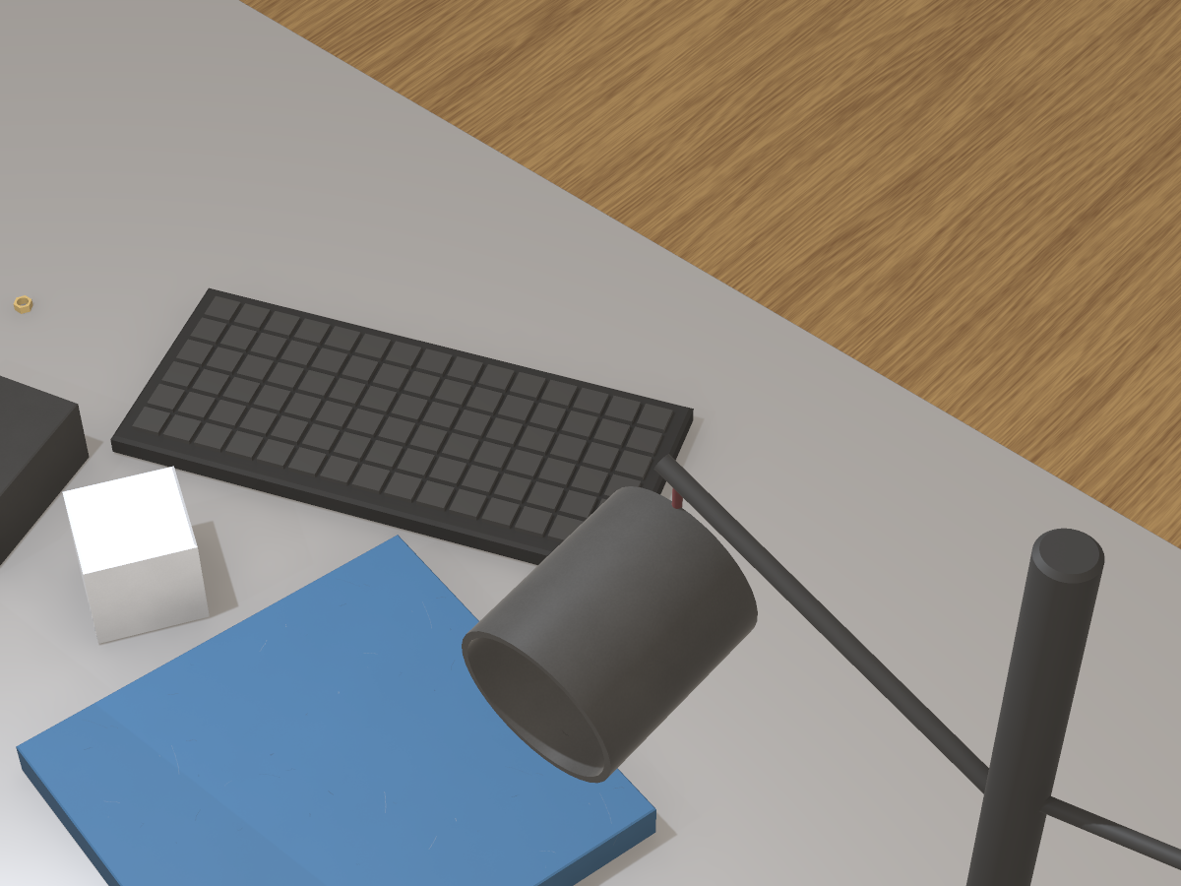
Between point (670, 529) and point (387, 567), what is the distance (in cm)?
45.8

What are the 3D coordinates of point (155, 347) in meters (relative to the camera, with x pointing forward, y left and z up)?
(1.502, 0.254, 0.056)

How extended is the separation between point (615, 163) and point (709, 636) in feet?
6.88

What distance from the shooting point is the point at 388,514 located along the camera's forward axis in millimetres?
1398

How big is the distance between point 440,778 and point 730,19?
2037mm

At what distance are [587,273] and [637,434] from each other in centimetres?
15.3

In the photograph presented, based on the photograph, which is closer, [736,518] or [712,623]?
[712,623]

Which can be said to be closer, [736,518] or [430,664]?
[430,664]

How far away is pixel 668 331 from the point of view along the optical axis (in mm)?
1512

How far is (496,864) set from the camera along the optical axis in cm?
123.2

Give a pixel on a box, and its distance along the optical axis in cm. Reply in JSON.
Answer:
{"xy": [327, 756], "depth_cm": 127.6}

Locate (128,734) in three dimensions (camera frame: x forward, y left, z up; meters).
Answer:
(1.285, 0.231, -0.146)

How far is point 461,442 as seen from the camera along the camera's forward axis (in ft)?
4.68

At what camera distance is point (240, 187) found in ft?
5.24

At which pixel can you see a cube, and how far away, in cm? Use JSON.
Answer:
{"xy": [137, 554], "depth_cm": 131.5}

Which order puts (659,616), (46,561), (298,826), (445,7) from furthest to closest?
(445,7) > (46,561) > (298,826) > (659,616)

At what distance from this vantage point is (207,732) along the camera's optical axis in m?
1.28

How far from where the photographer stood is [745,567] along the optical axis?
1388 mm

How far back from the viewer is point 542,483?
4.614ft
